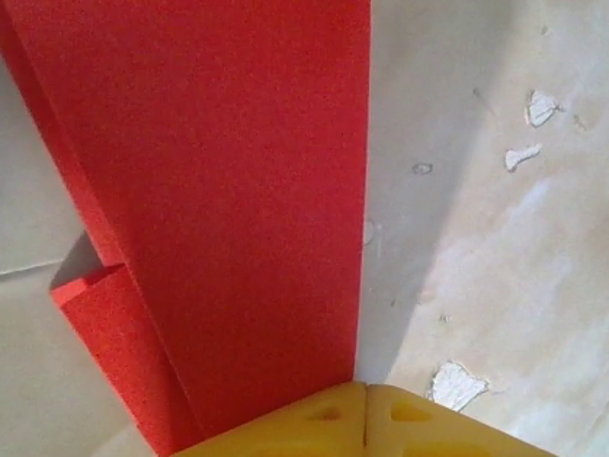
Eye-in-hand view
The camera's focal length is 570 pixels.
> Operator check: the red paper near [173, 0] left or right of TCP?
Left.
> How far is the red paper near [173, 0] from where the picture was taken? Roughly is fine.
6cm.
